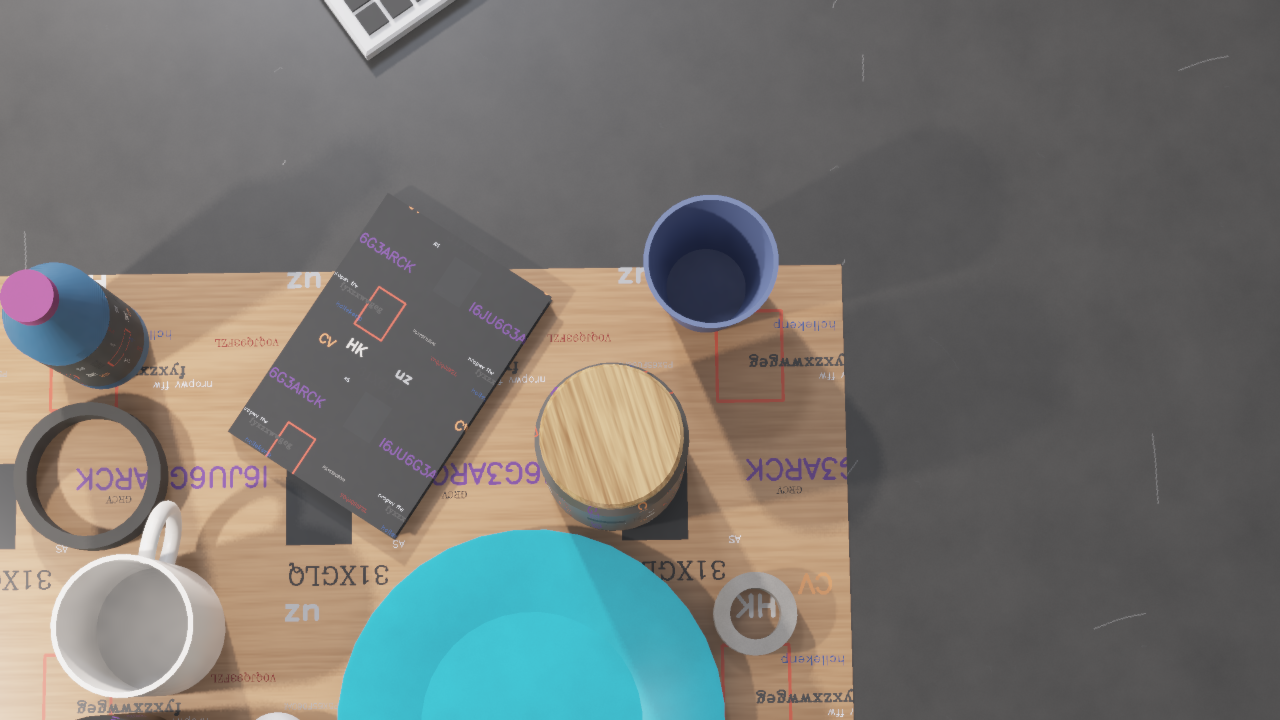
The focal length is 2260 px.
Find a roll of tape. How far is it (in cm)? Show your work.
Location: (38, 447)
Edge pixels: (48, 538), (130, 414)
Size in pixels = sqrt((130 - 48)^2 + (538 - 414)^2) = 149 px
Real size: about 9.2 cm
Depth = focal length * real size / size in pixels = 2260 * 9.2 / 149 = 139.5 cm
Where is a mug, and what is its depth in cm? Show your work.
Location: (139, 619)
Edge pixels: (73, 679), (199, 576)
Size in pixels = sqrt((199 - 73)^2 + (679 - 576)^2) = 163 px
Real size: about 9.9 cm
Depth = focal length * real size / size in pixels = 2260 * 9.9 / 163 = 137.3 cm
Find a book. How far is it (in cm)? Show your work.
Location: (391, 366)
Edge pixels: (311, 485), (469, 244)
Size in pixels = sqrt((469 - 311)^2 + (485 - 244)^2) = 288 px
Real size: about 18.3 cm
Depth = focal length * real size / size in pixels = 2260 * 18.3 / 288 = 143.6 cm
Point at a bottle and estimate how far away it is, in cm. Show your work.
Location: (73, 325)
Edge pixels: (49, 367), (96, 282)
Size in pixels = sqrt((96 - 49)^2 + (367 - 282)^2) = 97 px
Real size: about 5.7 cm
Depth = focal length * real size / size in pixels = 2260 * 5.7 / 97 = 132.8 cm
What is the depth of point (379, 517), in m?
1.419
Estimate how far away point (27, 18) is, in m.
1.478
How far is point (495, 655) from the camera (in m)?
1.417
